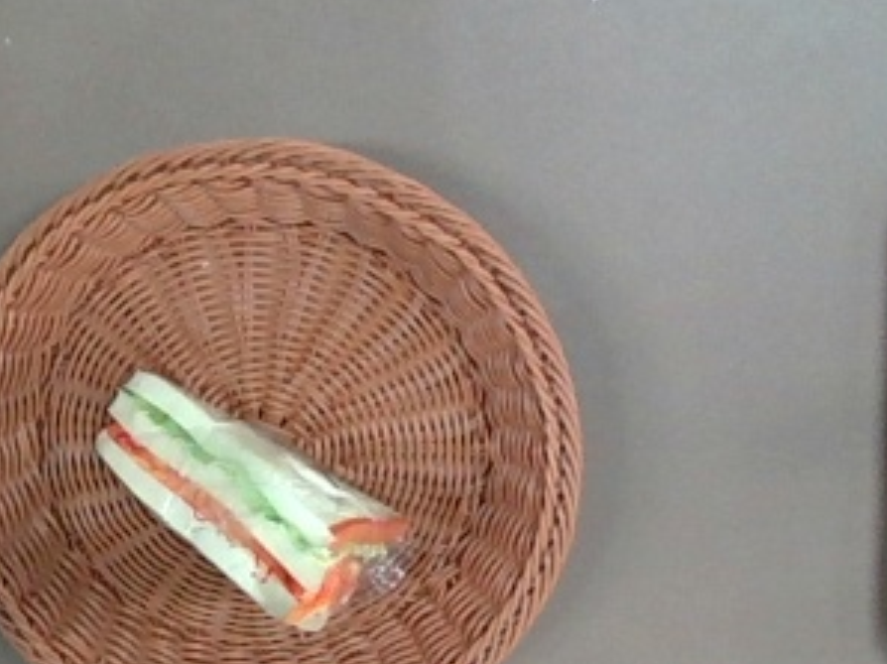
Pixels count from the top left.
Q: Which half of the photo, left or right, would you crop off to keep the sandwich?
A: right
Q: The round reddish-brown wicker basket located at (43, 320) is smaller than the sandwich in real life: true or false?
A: false
